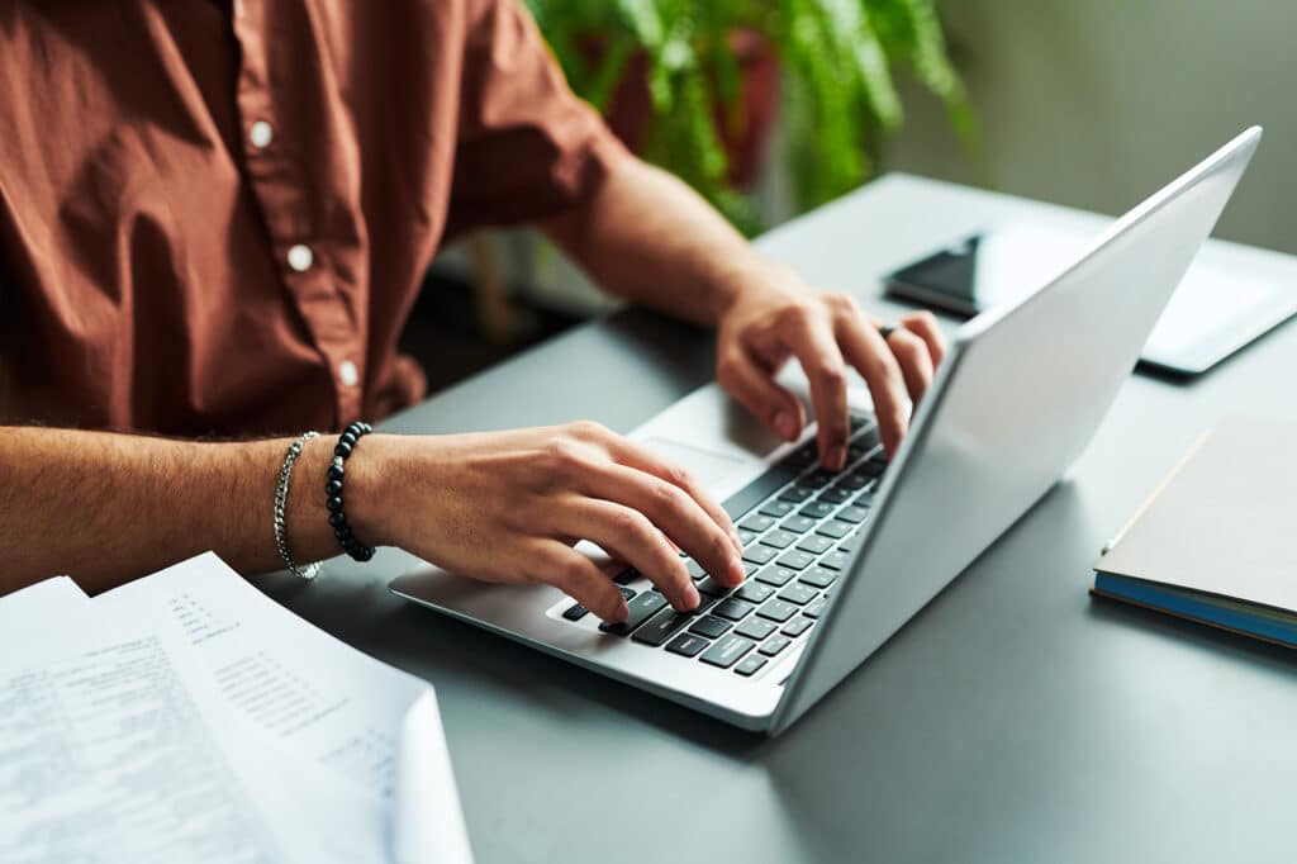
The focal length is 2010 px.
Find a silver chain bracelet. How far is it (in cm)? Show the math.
Location: (283, 509)
Edge pixels: (289, 444), (293, 575)
Size in the image = √((293 − 289)² + (575 − 444)²) = 131 px
Real size ≈ 6.1 cm
Distance = focal length × real size / size in the image = 2010 × 6.1 / 131 = 93.6 cm
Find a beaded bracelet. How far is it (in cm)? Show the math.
Location: (337, 492)
Edge pixels: (343, 430), (347, 554)
Size in the image = √((347 − 343)² + (554 − 430)²) = 124 px
Real size ≈ 5.7 cm
Distance = focal length × real size / size in the image = 2010 × 5.7 / 124 = 92.4 cm
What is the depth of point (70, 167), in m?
1.052
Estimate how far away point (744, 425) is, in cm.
104.4
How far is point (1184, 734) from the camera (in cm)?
79.9
